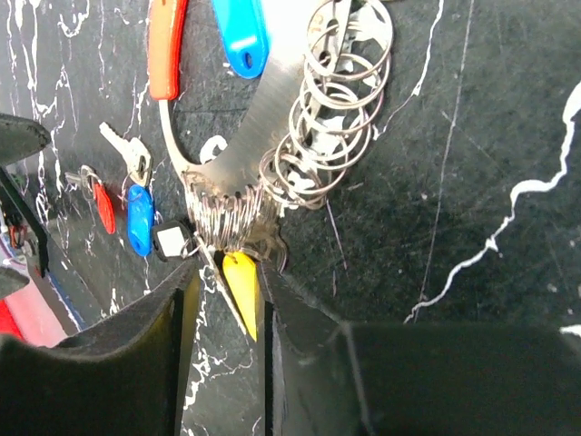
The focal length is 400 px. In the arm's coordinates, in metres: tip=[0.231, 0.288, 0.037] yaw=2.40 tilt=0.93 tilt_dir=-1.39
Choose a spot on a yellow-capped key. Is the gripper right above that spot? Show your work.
Yellow-capped key: pixel (242, 282)
Going straight down, the gripper lands at: (256, 254)
Offset right in the image ≈ -0.007 m
Offset up in the image ≈ -0.016 m
Image right, in the arm's axes = (cos(yaw), sin(yaw)) = (cos(2.40), sin(2.40)) = (-0.737, 0.675)
Image up, in the arm's axes = (-sin(yaw), cos(yaw)) = (-0.675, -0.737)
Move = offset right × image right + offset up × image up = -0.007 × (-0.737, 0.675) + (-0.016) × (-0.675, -0.737) = (0.016, 0.007) m
Target = tip + move = (0.231, 0.288) + (0.016, 0.007) = (0.247, 0.295) m
Distance to move = √(0.016² + 0.007²) = 0.017 m
Lined up (within 0.02 m)? 0.017 < 0.02, so yes
